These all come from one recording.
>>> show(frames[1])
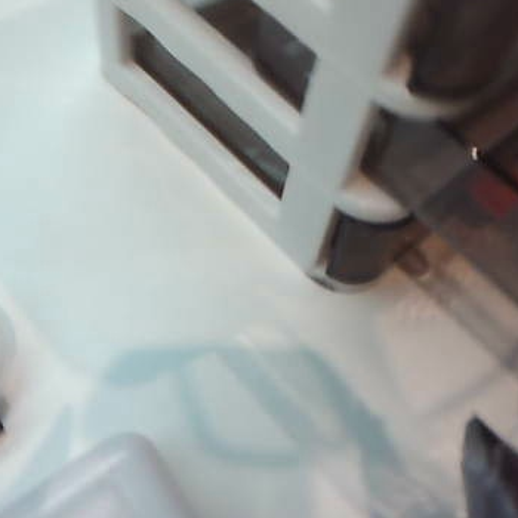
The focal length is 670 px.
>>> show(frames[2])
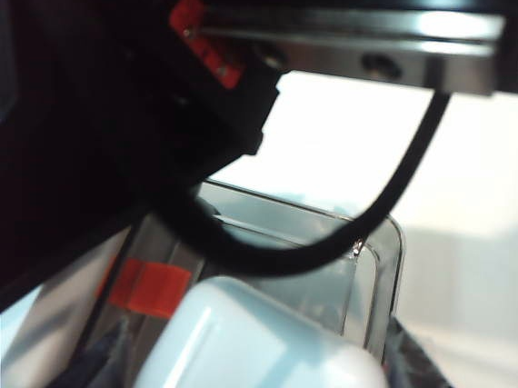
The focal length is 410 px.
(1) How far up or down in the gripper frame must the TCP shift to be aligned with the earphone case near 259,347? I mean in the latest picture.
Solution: 10mm down
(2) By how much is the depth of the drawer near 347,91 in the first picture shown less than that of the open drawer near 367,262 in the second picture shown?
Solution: 81mm
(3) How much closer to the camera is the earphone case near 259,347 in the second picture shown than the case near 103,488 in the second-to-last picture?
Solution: 101mm
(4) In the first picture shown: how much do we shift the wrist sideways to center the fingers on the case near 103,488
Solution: 33mm left
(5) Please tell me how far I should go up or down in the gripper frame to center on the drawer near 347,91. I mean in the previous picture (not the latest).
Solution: 10mm up
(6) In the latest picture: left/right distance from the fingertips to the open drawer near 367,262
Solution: 53mm right
